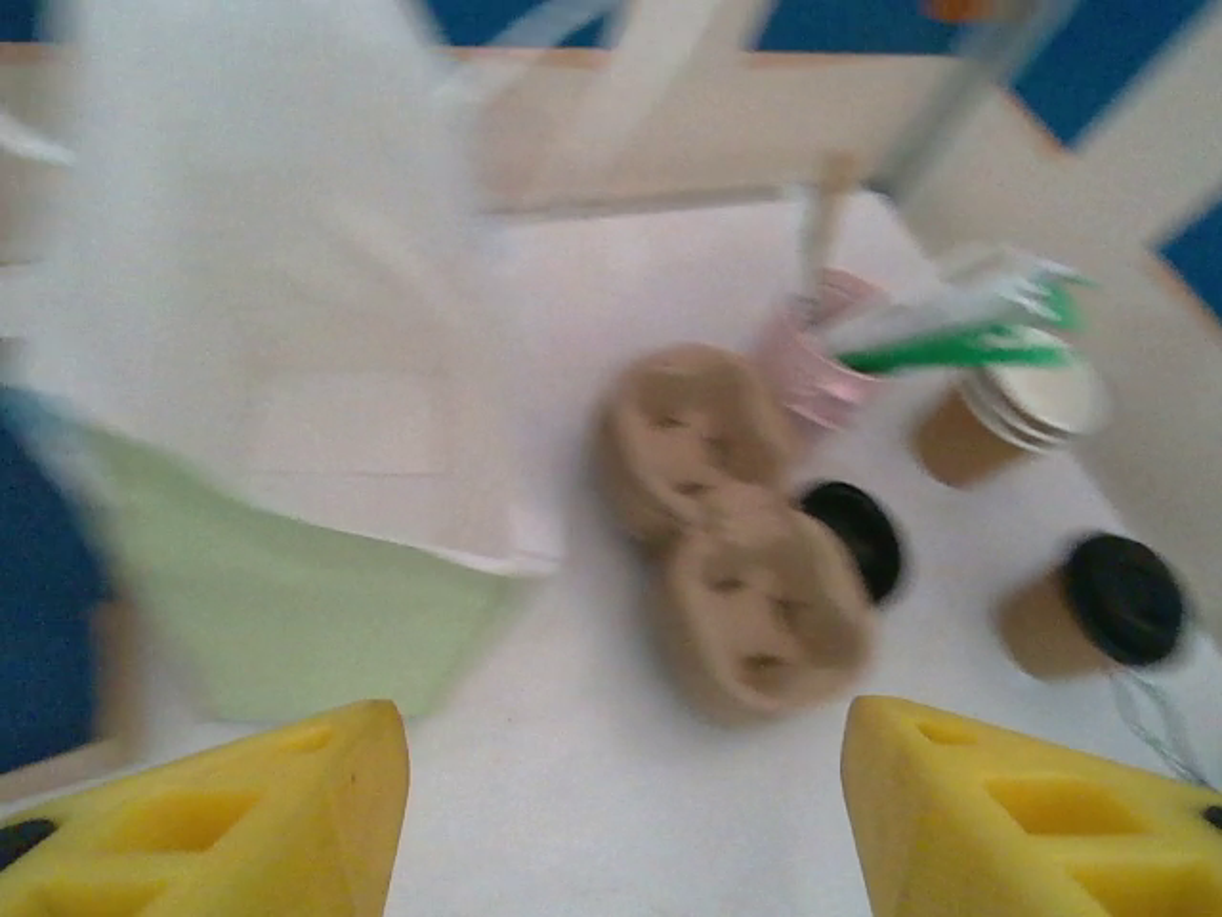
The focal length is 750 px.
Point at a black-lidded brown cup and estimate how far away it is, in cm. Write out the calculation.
Location: (1104, 610)
Edges: (1081, 541), (1100, 670)
Span in pixels = sqrt((1100 - 1081)^2 + (670 - 541)^2) = 130 px
Physical span ≈ 7.9 cm
Distance = focal length * physical span / span in pixels = 750 * 7.9 / 130 = 45.6 cm
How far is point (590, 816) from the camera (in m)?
0.40
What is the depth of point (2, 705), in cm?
30.8
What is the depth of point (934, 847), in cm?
6.9
